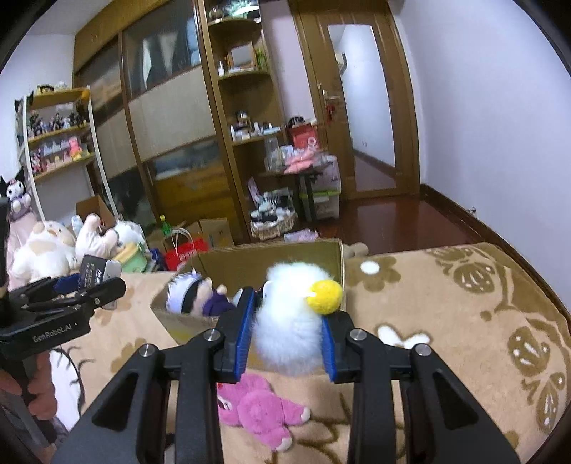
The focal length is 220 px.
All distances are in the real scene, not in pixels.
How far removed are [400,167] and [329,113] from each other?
79.9 cm

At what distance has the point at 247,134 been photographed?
51.36 inches

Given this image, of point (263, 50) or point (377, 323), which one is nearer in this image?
point (377, 323)

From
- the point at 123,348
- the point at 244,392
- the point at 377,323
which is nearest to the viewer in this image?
the point at 244,392

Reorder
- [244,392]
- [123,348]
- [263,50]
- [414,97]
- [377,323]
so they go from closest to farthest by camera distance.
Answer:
[244,392], [377,323], [123,348], [263,50], [414,97]

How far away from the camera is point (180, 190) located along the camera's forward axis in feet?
4.805

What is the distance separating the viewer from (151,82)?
1026 millimetres

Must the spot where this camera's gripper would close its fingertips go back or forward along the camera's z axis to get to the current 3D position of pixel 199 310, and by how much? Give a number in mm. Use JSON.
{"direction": "forward", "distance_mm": 134}

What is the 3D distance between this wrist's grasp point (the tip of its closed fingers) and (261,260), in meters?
0.216

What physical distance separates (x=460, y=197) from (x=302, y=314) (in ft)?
5.777

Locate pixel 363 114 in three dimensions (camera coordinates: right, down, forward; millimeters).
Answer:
(678, -1058, 1604)

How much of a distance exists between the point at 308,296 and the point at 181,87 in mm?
1506

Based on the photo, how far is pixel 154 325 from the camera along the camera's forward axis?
14.22 inches

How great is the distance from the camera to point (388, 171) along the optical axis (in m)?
1.817

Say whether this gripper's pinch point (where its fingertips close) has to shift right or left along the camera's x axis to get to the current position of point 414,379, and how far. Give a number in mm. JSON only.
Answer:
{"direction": "right", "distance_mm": 43}

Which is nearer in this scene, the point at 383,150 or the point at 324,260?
the point at 324,260

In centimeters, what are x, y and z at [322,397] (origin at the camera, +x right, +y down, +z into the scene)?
(4.5, 18.9, 20.7)

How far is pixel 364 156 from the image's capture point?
178.4 centimetres

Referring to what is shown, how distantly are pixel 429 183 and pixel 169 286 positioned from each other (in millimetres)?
2139

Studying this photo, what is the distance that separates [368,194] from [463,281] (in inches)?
69.50

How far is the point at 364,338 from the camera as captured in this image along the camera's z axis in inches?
2.84

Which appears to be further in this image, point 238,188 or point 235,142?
point 238,188

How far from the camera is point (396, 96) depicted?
4.739 feet

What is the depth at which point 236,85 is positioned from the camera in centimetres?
122.5

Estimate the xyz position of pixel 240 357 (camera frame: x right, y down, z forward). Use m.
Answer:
(-0.016, 0.044, 0.071)

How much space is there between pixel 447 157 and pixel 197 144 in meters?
1.856

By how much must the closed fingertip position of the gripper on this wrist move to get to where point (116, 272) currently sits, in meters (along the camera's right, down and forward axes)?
(-0.154, -0.004, 0.027)
